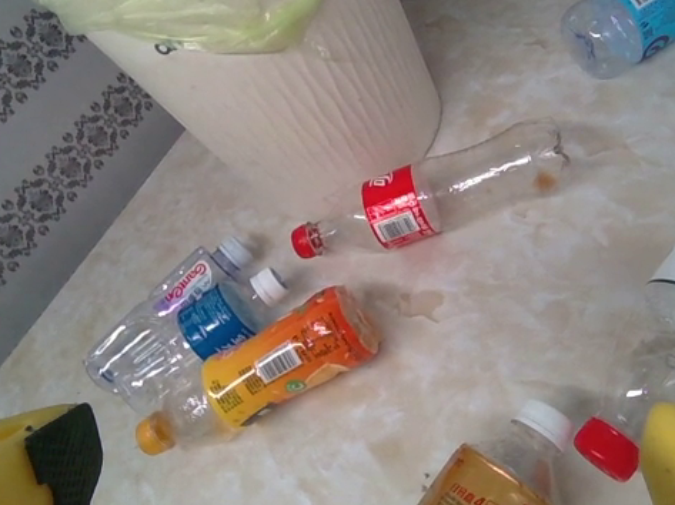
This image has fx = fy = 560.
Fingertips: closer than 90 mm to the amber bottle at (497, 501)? Nope.
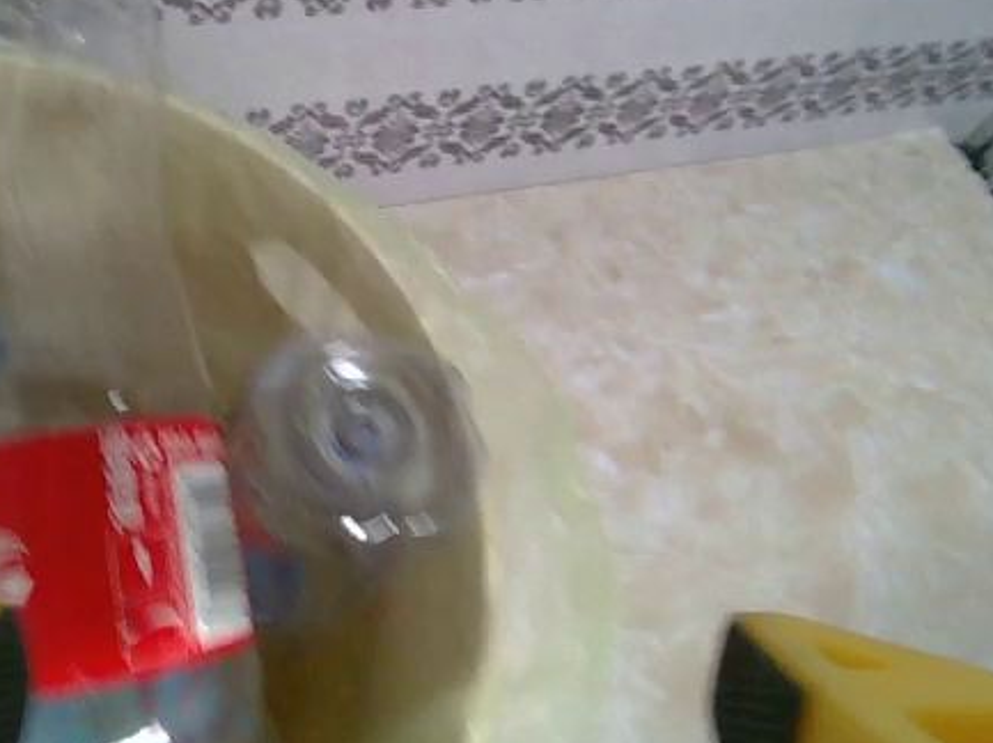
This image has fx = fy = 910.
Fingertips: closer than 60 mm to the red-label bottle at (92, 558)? Nope.
